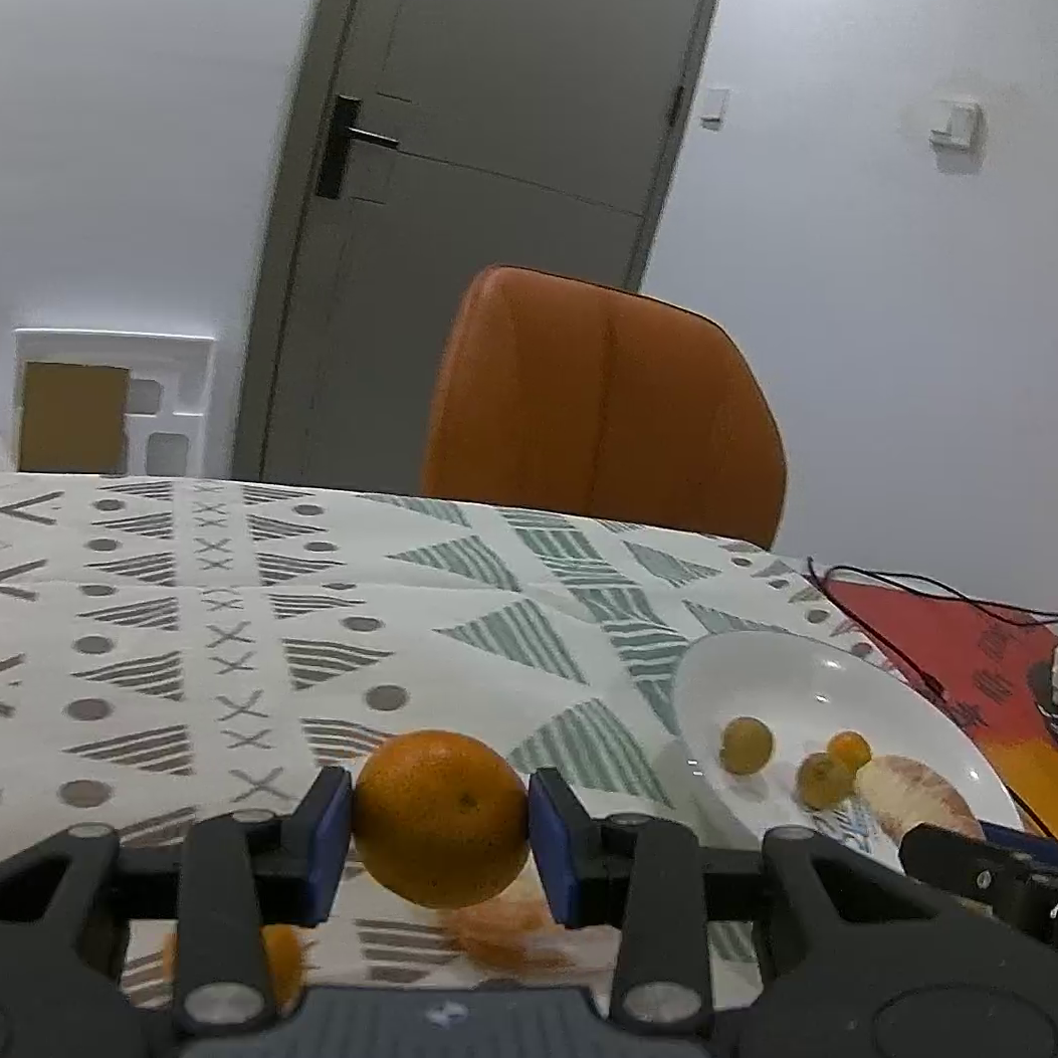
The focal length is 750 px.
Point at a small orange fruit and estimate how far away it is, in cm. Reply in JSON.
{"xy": [438, 805], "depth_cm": 12.8}
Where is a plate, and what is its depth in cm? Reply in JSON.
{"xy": [812, 691], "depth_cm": 36.9}
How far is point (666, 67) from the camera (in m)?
1.357
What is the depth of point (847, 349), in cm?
105.5
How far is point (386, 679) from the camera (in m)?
0.325
